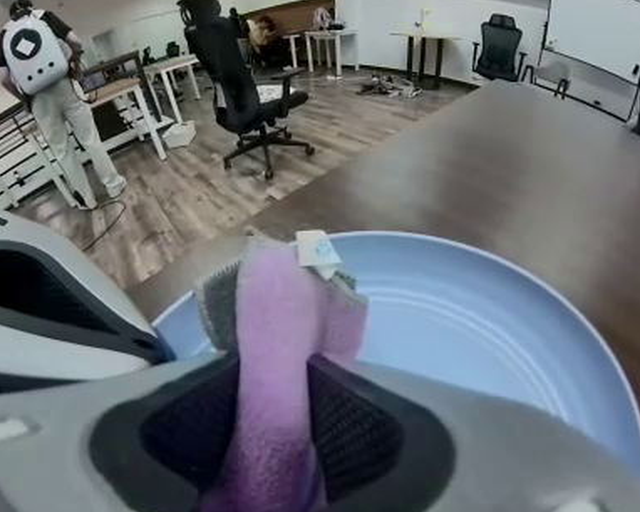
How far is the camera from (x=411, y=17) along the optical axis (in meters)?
3.02

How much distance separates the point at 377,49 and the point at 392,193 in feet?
16.62

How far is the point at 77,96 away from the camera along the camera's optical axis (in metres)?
1.02

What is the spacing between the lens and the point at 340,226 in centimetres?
20.5

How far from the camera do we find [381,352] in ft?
0.44

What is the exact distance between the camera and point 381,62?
3.83m

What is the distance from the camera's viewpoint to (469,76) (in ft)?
10.46

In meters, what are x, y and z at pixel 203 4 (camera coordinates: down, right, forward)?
(-1.296, -0.539, 0.832)

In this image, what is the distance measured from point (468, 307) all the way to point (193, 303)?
6.06 inches

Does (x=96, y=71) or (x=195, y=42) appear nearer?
(x=195, y=42)

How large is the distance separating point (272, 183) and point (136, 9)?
6619mm

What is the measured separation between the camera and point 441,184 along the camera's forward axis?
0.24m

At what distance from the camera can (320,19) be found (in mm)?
3375

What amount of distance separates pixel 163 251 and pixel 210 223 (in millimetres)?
323

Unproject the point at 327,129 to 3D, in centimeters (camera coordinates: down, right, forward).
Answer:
(-118.3, 10.1, 222.1)

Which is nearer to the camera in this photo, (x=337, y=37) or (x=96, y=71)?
(x=96, y=71)

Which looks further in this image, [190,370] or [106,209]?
[106,209]
